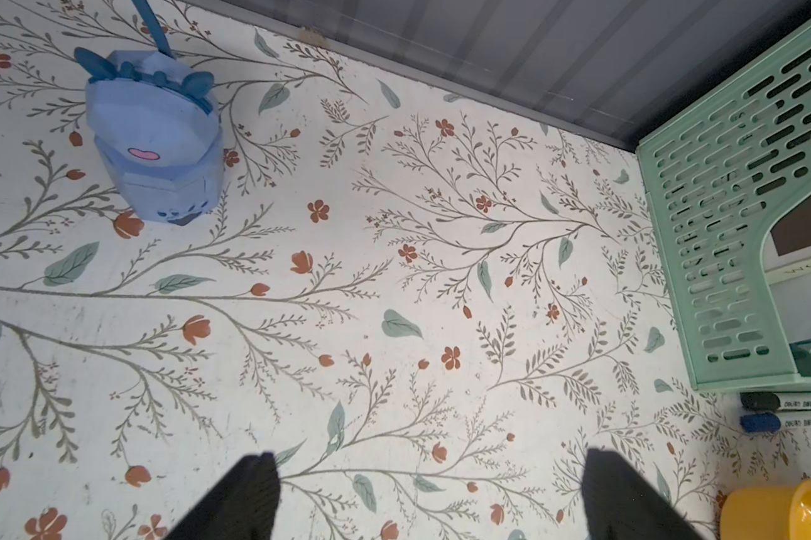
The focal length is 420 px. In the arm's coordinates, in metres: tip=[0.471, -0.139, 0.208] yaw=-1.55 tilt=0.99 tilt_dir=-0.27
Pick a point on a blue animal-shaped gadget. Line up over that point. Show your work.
Blue animal-shaped gadget: at (151, 105)
Where the gripper would land: (300, 465)
Error right in the image ≈ -0.098 m
Error up in the image ≈ 0.138 m
Image right, in the arm's axes = (cos(yaw), sin(yaw)) = (cos(-1.55), sin(-1.55)) = (0.021, -1.000)
Image up, in the arm's axes = (-sin(yaw), cos(yaw)) = (1.000, 0.021)
Move = error right × image right + error up × image up = -0.098 × (0.021, -1.000) + 0.138 × (1.000, 0.021) = (0.136, 0.101) m
Goal = tip + move = (0.471, -0.139) + (0.136, 0.101) = (0.607, -0.038) m
Length of the move = √(0.136² + 0.101²) = 0.169 m
Lined up to begin with (within 0.02 m)? 0.169 ≥ 0.02, so no
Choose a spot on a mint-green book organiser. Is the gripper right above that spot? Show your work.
Mint-green book organiser: at (779, 129)
Where the gripper would land: (300, 465)
Error right in the image ≈ 0.340 m
Error up in the image ≈ 0.232 m
Image right, in the arm's axes = (cos(yaw), sin(yaw)) = (cos(-1.55), sin(-1.55)) = (0.021, -1.000)
Image up, in the arm's axes = (-sin(yaw), cos(yaw)) = (1.000, 0.021)
Move = error right × image right + error up × image up = 0.340 × (0.021, -1.000) + 0.232 × (1.000, 0.021) = (0.239, -0.335) m
Goal = tip + move = (0.471, -0.139) + (0.239, -0.335) = (0.710, -0.474) m
Length of the move = √(0.239² + (-0.335)²) = 0.412 m
Lined up (within 0.02 m)? 0.412 ≥ 0.02, so no
